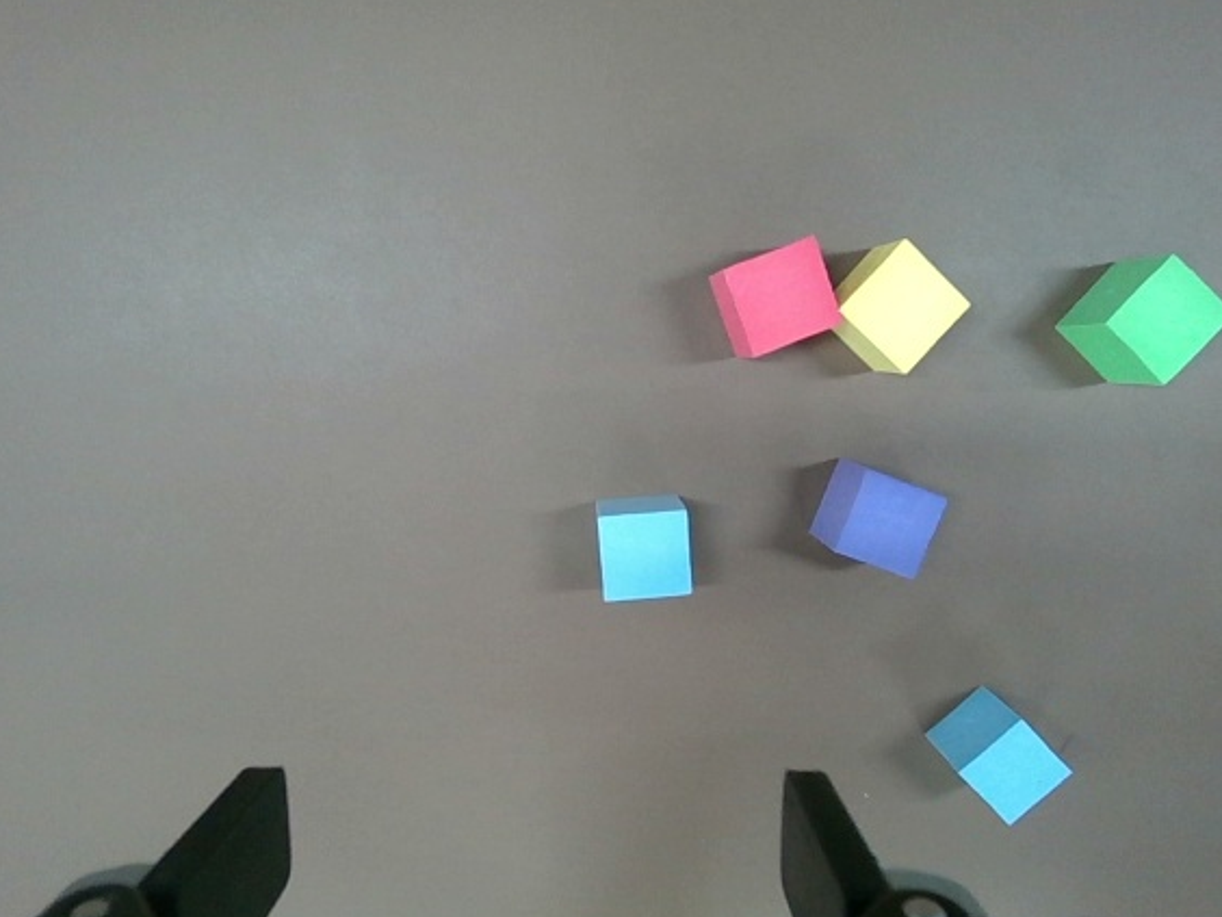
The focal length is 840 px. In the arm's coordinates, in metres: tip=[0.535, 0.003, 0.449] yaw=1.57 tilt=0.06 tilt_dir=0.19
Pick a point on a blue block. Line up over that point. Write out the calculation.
Blue block: pixel (646, 530)
Where the gripper would land: (567, 496)
Error right in the picture: about 0.054 m
Error up in the picture: about -0.015 m
Picture right, in the arm's axes = (cos(yaw), sin(yaw)) = (cos(1.57), sin(1.57)) = (0.001, 1.000)
Picture up, in the arm's axes = (-sin(yaw), cos(yaw)) = (-1.000, 0.001)
Move = error right * picture right + error up * picture up = 0.054 * (0.001, 1.000) + (-0.015) * (-1.000, 0.001) = (0.015, 0.054) m
New position = tip + move = (0.535, 0.003) + (0.015, 0.054) = (0.550, 0.057) m
Distance to move = sqrt(0.015^2 + 0.054^2) = 0.056 m
Lined up before the move (within 0.02 m)? 0.056 >= 0.02, so no
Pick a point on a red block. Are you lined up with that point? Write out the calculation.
Red block: pixel (776, 298)
Where the gripper would land: (567, 496)
Error right in the picture: about 0.139 m
Error up in the picture: about 0.134 m
Picture right, in the arm's axes = (cos(yaw), sin(yaw)) = (cos(1.57), sin(1.57)) = (0.001, 1.000)
Picture up, in the arm's axes = (-sin(yaw), cos(yaw)) = (-1.000, 0.001)
Move = error right * picture right + error up * picture up = 0.139 * (0.001, 1.000) + 0.134 * (-1.000, 0.001) = (-0.134, 0.139) m
New position = tip + move = (0.535, 0.003) + (-0.134, 0.139) = (0.401, 0.142) m
Distance to move = sqrt((-0.134)^2 + 0.139^2) = 0.193 m
Lined up (within 0.02 m)? 0.193 >= 0.02, so no
